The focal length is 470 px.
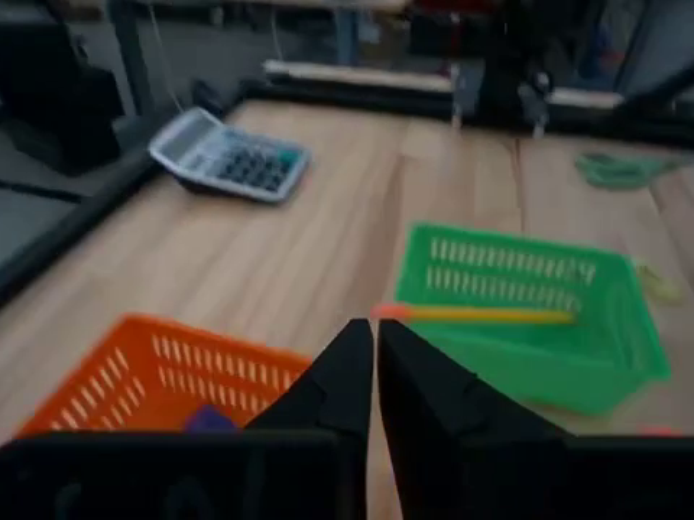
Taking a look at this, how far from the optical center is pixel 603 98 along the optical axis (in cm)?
69.0

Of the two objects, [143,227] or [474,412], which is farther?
[143,227]

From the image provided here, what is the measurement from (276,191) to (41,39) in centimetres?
197.6

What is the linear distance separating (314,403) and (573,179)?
1.784 ft

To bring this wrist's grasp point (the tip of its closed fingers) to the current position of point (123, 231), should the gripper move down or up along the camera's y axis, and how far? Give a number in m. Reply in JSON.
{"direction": "up", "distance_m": 0.046}

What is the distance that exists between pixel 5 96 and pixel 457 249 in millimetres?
2504

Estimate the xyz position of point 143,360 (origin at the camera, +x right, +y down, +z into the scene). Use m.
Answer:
(-0.122, 0.060, 0.277)

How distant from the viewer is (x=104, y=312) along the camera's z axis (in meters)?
0.35

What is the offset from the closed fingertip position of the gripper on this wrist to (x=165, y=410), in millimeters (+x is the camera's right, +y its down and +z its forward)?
(-119, 72, 172)

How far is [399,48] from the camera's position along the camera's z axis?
139.12 inches

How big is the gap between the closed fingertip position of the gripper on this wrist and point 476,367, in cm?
19.1

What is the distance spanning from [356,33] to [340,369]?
98.27 inches

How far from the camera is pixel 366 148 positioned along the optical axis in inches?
22.93

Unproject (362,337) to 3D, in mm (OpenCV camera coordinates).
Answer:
(3, 15, 94)

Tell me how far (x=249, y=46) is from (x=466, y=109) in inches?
129.69

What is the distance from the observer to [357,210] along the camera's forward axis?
470 millimetres

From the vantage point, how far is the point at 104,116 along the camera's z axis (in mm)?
2135

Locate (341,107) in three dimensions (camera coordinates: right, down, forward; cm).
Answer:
(-0.8, -22.2, 68.3)

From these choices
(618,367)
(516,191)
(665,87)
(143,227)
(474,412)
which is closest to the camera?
(474,412)

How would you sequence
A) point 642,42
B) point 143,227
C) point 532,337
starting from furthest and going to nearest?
point 642,42 → point 143,227 → point 532,337

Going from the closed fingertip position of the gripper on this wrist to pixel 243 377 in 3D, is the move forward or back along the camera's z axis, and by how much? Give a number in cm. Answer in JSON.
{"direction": "forward", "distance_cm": 15.5}

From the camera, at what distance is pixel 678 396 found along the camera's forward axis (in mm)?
304

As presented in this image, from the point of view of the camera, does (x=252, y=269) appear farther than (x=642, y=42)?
No

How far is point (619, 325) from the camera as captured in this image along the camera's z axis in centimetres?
30.4

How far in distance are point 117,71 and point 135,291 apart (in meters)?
2.94

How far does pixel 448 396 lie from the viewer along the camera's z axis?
0.225 ft

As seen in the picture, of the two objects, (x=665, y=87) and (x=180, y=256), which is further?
(x=665, y=87)
